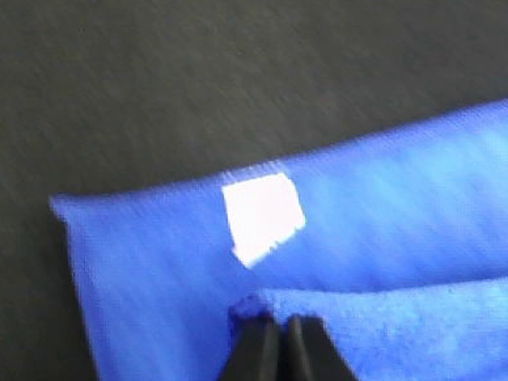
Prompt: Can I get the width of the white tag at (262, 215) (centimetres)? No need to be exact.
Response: 3 cm.

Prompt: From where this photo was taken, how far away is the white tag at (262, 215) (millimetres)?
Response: 238 mm.

